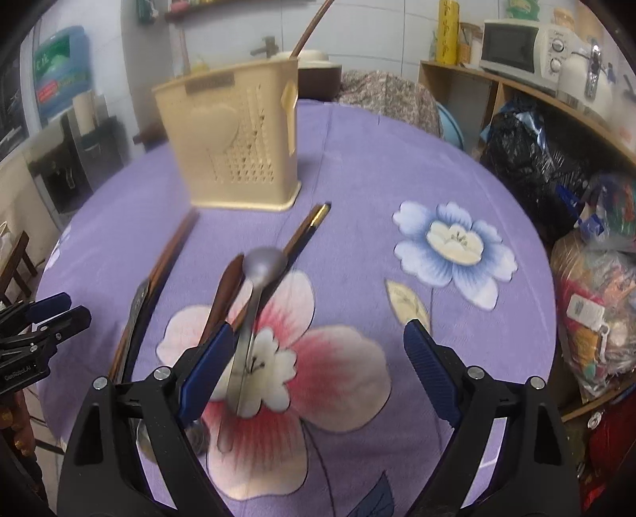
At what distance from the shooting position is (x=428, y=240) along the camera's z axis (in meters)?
0.221

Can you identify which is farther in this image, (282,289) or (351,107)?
(351,107)

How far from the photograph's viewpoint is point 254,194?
0.806 ft

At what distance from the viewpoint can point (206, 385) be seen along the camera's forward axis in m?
0.075

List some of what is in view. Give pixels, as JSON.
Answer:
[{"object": "water bottle", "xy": [60, 64]}]

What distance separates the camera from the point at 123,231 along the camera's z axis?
24.4cm

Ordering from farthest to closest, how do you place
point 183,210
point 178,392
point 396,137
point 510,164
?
point 510,164 → point 396,137 → point 183,210 → point 178,392

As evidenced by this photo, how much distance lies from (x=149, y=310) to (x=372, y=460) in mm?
201

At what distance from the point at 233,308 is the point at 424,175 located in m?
0.292

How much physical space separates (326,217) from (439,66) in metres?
1.109

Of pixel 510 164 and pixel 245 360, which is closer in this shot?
pixel 245 360

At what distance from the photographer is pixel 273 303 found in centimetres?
17.9

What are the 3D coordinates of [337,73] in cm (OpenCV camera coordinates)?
(6.2, -59.3, 62.8)

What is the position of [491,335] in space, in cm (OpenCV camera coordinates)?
(13.5, 6.2, 14.9)

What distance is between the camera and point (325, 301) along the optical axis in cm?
17.9

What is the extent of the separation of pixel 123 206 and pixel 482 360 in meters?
0.477

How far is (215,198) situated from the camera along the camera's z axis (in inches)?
10.14

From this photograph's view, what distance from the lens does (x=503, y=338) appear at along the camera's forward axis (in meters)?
0.146
